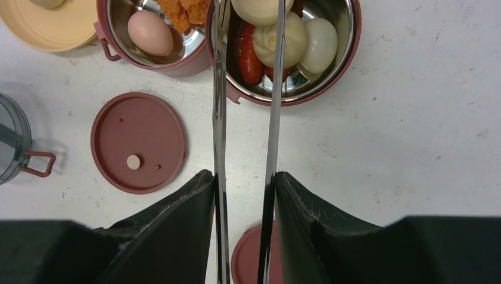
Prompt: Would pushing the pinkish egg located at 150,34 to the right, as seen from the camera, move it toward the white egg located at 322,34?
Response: yes

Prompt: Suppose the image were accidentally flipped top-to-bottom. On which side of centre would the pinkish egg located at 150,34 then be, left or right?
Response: left

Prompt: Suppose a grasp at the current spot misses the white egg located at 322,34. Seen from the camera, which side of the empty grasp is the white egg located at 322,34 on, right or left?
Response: right

